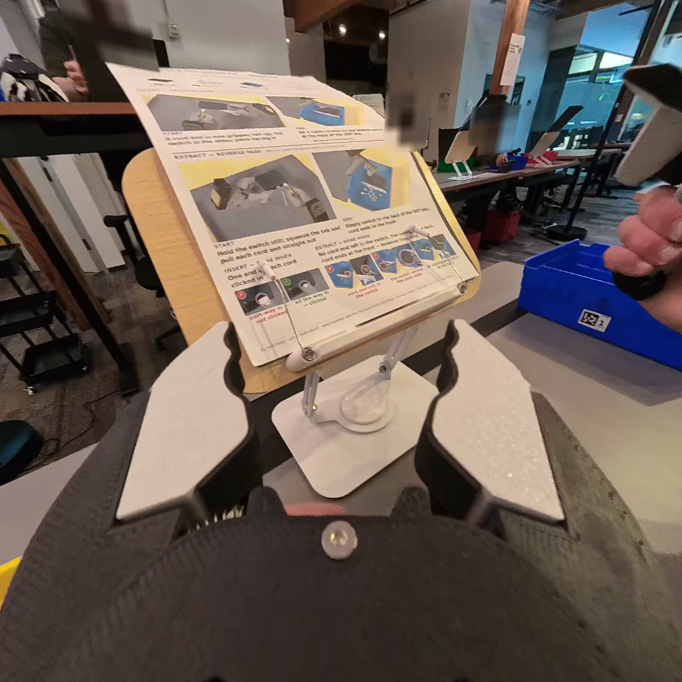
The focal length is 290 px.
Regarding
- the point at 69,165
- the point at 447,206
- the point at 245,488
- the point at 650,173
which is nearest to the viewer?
the point at 245,488

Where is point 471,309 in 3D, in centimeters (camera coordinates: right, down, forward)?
(28.1, -6.7, 61.7)

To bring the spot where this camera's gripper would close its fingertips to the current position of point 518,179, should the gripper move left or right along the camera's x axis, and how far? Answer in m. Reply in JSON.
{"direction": "right", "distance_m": 1.779}

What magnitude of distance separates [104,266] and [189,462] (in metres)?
3.979

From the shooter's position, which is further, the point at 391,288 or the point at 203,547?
the point at 391,288

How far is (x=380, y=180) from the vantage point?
1.095 ft

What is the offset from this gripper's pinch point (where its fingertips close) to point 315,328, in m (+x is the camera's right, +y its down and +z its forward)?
(-0.022, -0.001, 0.108)

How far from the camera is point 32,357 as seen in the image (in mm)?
1703

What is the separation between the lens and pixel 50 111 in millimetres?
885

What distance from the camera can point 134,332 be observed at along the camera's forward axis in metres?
2.051

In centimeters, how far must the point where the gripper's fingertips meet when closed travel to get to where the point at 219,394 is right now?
7.4

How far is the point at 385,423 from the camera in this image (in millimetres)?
377

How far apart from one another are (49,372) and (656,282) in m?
2.269

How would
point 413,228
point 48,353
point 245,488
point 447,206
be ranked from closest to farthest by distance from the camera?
point 245,488, point 413,228, point 447,206, point 48,353

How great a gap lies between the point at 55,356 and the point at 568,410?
2427 millimetres

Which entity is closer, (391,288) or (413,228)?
(391,288)

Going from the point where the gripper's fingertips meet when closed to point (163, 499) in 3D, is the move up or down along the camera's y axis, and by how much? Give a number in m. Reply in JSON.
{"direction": "down", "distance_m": 0.043}

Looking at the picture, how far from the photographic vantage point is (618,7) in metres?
4.943

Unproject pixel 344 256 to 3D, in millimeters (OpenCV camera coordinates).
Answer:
(3, -85, 288)

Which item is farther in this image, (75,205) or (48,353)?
(75,205)

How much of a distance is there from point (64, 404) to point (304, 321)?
190.3cm

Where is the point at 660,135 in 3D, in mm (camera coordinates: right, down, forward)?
(229, -147, 205)

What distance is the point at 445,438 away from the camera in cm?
7.1

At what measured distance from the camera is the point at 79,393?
154.6cm

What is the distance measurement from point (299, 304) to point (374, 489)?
218 mm

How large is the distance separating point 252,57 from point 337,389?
15.635 ft

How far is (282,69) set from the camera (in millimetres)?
3704
